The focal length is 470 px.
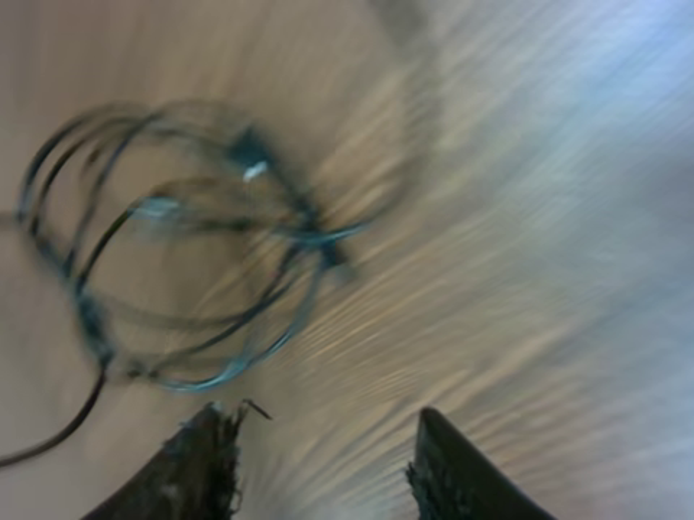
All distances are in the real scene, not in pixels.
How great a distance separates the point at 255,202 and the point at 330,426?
0.648ft

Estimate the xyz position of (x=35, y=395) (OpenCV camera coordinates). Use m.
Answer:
(-0.604, 0.262, 0.884)

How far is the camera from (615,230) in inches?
8.67

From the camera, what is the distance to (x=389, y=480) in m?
0.370

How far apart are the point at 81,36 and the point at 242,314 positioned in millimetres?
334

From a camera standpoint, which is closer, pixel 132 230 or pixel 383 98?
pixel 383 98

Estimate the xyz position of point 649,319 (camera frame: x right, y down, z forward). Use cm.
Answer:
(14.1, 2.8, 22.2)

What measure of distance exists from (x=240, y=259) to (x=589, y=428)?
0.933 feet

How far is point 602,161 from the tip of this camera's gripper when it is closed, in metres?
0.187

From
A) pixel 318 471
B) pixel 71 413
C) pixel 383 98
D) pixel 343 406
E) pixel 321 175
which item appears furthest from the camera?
pixel 71 413

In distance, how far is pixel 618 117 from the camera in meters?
0.207

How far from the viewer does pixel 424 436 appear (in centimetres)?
8.7

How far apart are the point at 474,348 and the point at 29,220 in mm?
753

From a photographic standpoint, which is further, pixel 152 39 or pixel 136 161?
pixel 136 161

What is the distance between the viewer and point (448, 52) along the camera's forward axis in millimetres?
243

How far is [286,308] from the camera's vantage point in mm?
387

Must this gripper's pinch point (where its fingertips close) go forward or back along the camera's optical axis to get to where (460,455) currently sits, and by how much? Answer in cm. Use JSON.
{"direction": "back", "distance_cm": 2.3}

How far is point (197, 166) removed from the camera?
40.7 cm

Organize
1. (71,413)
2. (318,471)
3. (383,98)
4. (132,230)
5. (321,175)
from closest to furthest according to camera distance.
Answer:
(383,98), (321,175), (318,471), (132,230), (71,413)

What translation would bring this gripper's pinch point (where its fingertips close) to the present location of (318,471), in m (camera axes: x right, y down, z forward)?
(-0.023, 0.159, 0.332)

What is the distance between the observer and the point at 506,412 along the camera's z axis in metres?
0.286

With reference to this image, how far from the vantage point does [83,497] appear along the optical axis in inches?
33.64

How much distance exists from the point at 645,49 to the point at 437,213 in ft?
0.400

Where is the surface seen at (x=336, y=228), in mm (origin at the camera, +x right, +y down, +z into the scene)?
(-8, -22, 328)

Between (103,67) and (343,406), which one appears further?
(103,67)

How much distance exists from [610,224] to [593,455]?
0.130m

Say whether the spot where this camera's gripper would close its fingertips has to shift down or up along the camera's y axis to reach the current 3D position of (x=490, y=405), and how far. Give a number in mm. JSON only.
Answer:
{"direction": "down", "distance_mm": 55}
